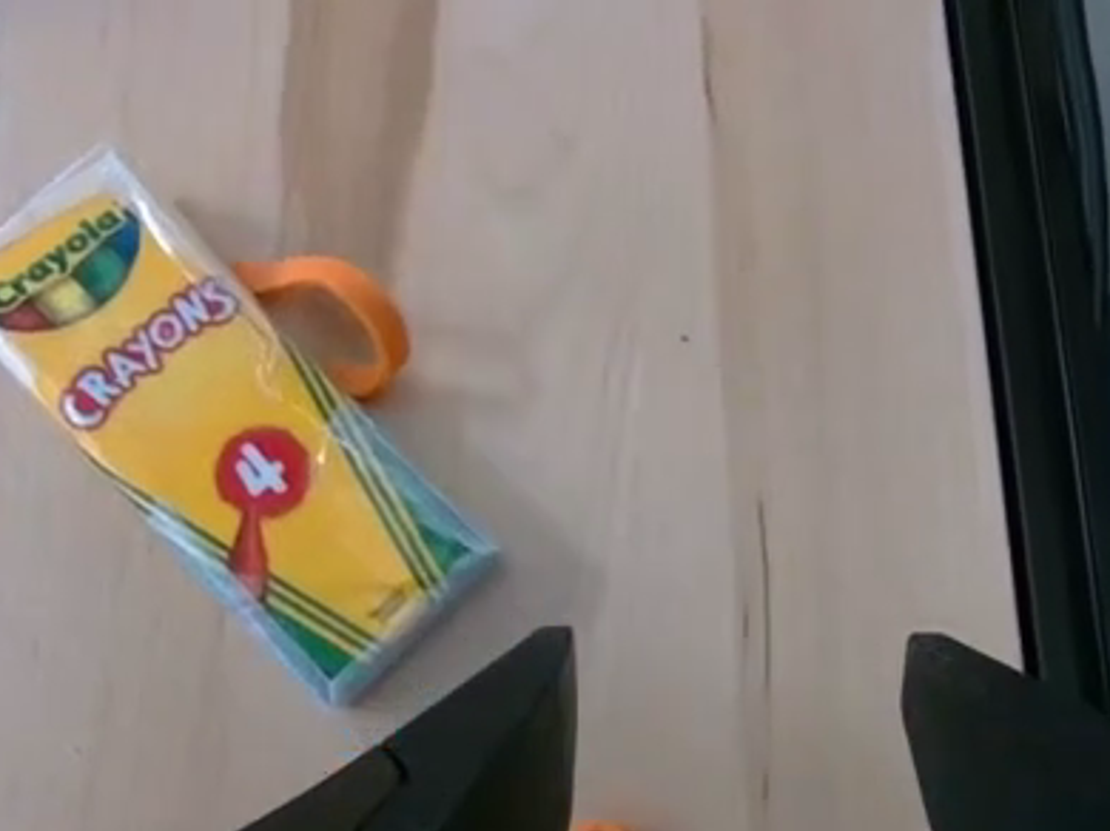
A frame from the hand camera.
the yellow four-count crayon box size along longest axis:
0.098 meters
the yellow four-count crayon box - width:
0.036 meters
the yellow four-count crayon box distance from lens:
0.148 meters
